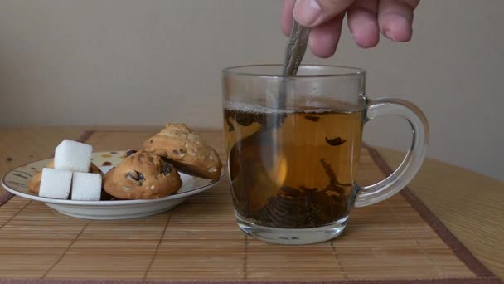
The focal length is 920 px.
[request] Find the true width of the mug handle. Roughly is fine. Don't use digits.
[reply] four centimetres
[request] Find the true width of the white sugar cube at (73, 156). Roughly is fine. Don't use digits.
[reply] two centimetres
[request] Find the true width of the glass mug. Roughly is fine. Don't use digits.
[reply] eleven centimetres
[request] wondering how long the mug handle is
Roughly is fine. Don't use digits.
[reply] six centimetres
